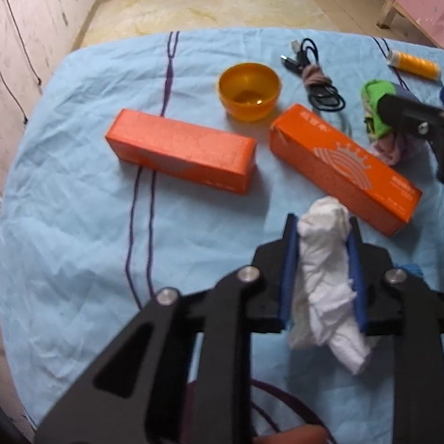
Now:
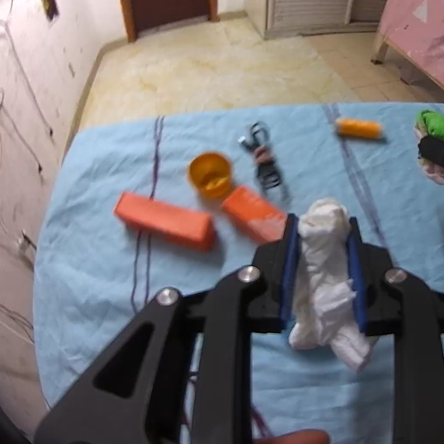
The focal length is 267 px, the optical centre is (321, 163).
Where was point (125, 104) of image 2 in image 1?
hidden
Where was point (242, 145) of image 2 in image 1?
[286, 63]
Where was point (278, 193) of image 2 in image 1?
[336, 122]
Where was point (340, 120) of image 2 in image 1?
[396, 53]
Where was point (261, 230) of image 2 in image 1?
[329, 161]
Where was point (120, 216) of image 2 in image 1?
[114, 143]
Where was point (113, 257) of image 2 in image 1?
[100, 205]
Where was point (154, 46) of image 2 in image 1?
out of view
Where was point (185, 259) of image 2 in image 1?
[209, 206]
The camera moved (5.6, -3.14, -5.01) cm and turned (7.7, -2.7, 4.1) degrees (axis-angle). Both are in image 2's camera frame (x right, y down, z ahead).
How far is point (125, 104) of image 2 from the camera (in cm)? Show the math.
Match in image 1: hidden, so can't triangulate
Depth by eye ≈ 132.3 cm
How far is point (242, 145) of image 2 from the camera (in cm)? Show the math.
Match in image 1: (286, 63)
Lens distortion: too large to triangulate
Depth by eye ≈ 26.4 cm
